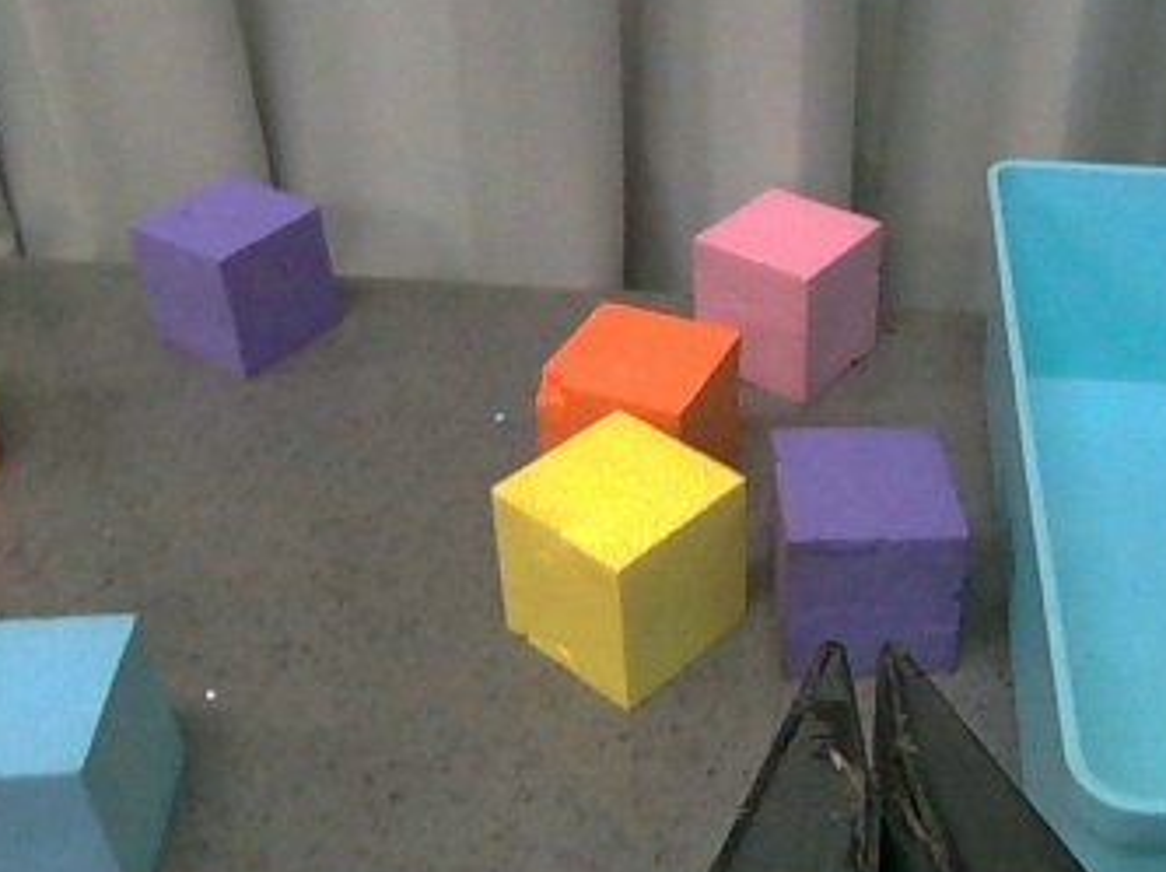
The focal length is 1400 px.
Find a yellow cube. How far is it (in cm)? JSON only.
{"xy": [625, 523], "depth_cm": 43.4}
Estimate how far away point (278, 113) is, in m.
0.667
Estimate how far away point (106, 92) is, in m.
0.633
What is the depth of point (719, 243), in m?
0.593
